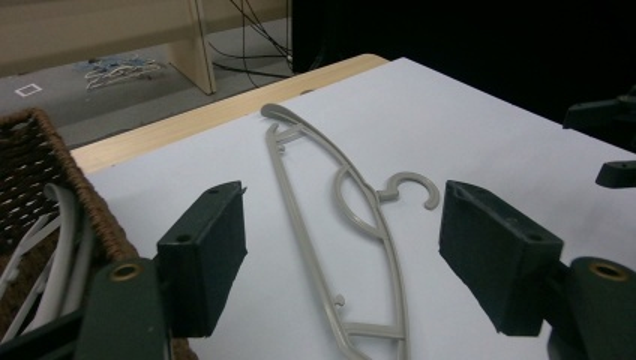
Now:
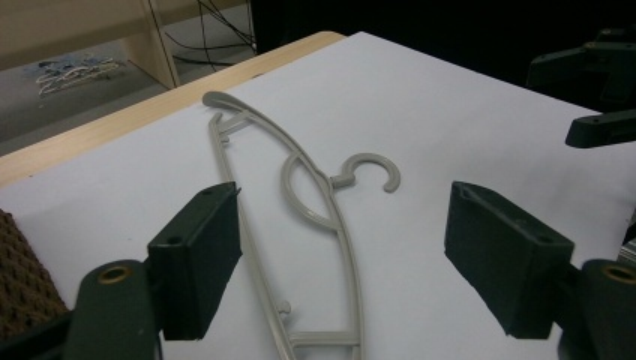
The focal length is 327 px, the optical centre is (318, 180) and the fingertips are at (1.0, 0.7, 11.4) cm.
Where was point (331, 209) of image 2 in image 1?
[377, 219]
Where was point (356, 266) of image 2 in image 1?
[401, 271]
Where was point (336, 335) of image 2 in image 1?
[383, 328]
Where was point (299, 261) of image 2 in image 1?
[349, 262]
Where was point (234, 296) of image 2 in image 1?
[292, 288]
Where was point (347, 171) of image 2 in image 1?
[391, 187]
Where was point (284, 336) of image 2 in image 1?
[340, 324]
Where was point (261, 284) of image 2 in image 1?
[319, 278]
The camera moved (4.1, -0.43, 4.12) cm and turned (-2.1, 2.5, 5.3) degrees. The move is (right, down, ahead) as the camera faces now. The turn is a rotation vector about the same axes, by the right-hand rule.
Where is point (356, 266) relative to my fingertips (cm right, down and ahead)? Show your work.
Match in image 1: (401, 271)
Lens distortion: small
Corrected for the turn = (401, 271) rotated by (2.1, -2.5, -5.3) degrees = (393, 250)
Shift in x = 393 - 356 = 37 px
Pixels from centre = 393 - 318 = 75 px
Depth = (focal length * move right - pixels from centre * move ahead) / shift = (327 * 4.1 - 75 * 4.12) / 37 = (1340.7 - 309) / 37 = 1031.7 / 37 = 27.9 cm
Right of the camera = (x - centre x) * depth / focal length = (356 - 318) * 27.9 / 327 = 3.2 cm
Down from the camera = (y - centre y) * depth / focal length = (266 - 180) * 27.9 / 327 = 7.3 cm
From the fingertips = (right, down, depth) - fingertips = (3.2, 7.3, 27.9) - (1.0, 0.7, 11.4) = (2.2, 6.6, 16.5) cm
Would closing now pinch that exact spot? no
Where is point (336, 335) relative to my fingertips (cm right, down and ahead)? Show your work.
Match in image 1: (383, 328)
Lens distortion: small
Corrected for the turn = (383, 328) rotated by (2.1, -2.5, -5.3) degrees = (380, 307)
Shift in x = 380 - 336 = 44 px
Pixels from centre = 380 - 318 = 62 px
Depth = (focal length * move right - pixels from centre * move ahead) / shift = (327 * 4.1 - 62 * 4.12) / 44 = (1340.7 - 255.44) / 44 = 1085.26 / 44 = 24.7 cm
Right of the camera = (x - centre x) * depth / focal length = (336 - 318) * 24.7 / 327 = 1.4 cm
Down from the camera = (y - centre y) * depth / focal length = (335 - 180) * 24.7 / 327 = 11.7 cm
From the fingertips = (right, down, depth) - fingertips = (1.4, 11.7, 24.7) - (1.0, 0.7, 11.4) = (0.4, 11.0, 13.3) cm
Would closing now pinch that exact spot? no
